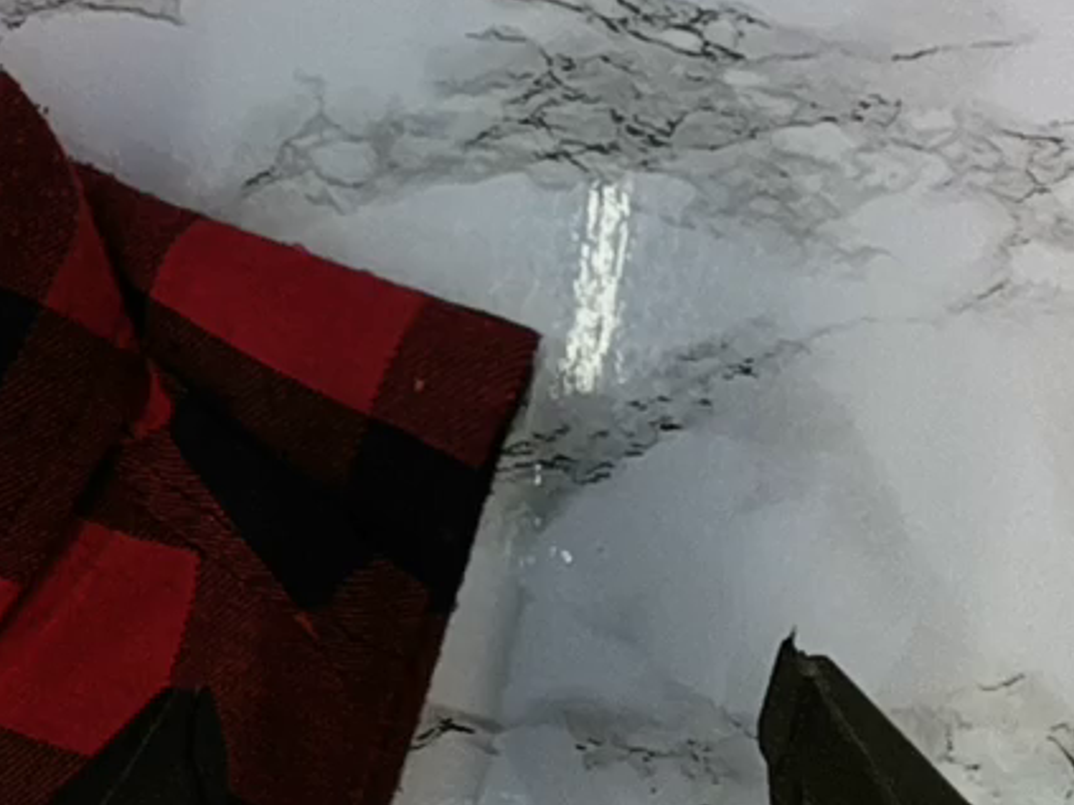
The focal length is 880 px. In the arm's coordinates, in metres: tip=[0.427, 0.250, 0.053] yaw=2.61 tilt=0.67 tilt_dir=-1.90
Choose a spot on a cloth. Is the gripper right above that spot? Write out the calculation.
Cloth: at (74, 526)
Spot straight below the gripper: (510, 658)
Gap right in the picture ≈ -0.066 m
Gap up in the picture ≈ 0.022 m
Picture right, in the arm's axes = (cos(yaw), sin(yaw)) = (cos(2.61), sin(2.61)) = (-0.862, 0.507)
Picture up, in the arm's axes = (-sin(yaw), cos(yaw)) = (-0.507, -0.862)
Move = gap right × picture right + gap up × picture up = -0.066 × (-0.862, 0.507) + 0.022 × (-0.507, -0.862) = (0.046, -0.052) m
New position = tip + move = (0.427, 0.250) + (0.046, -0.052) = (0.473, 0.198) m
Length of the move = √(0.046² + (-0.052)²) = 0.069 m
Lined up (within 0.02 m)? 0.069 ≥ 0.02, so no
